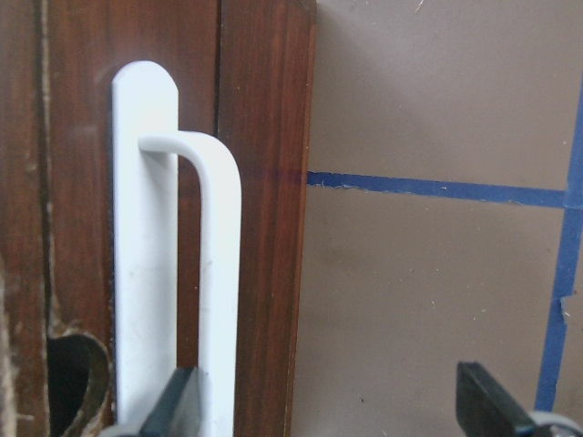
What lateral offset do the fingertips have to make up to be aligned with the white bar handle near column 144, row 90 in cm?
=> left: 5.9 centimetres
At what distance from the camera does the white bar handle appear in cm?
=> 13.3 centimetres
